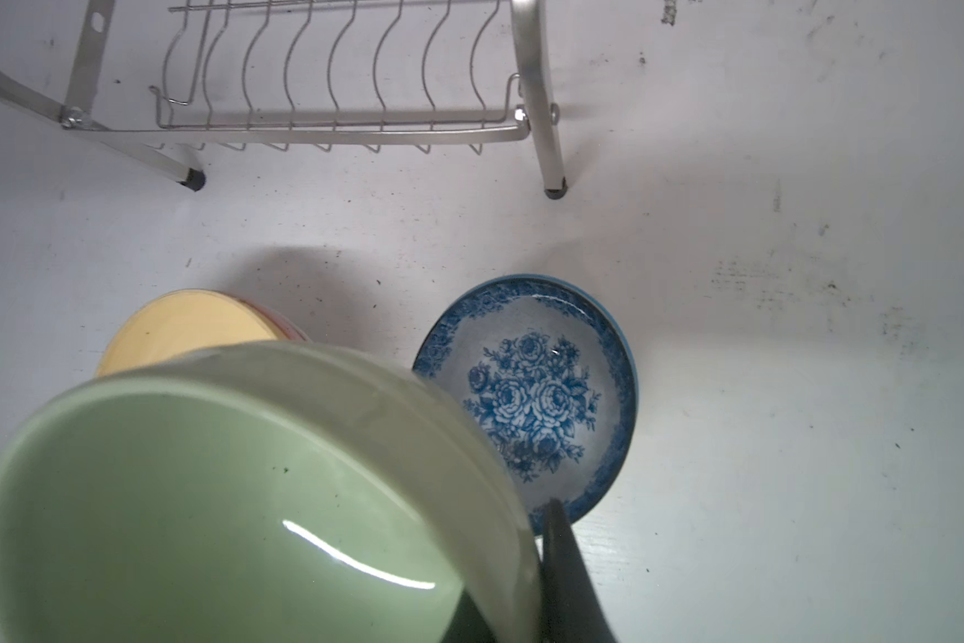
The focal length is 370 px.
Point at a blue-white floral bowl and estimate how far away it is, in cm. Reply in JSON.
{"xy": [524, 348], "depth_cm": 23.3}
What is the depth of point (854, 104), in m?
0.24
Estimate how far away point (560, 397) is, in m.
0.22
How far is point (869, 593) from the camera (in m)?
0.21
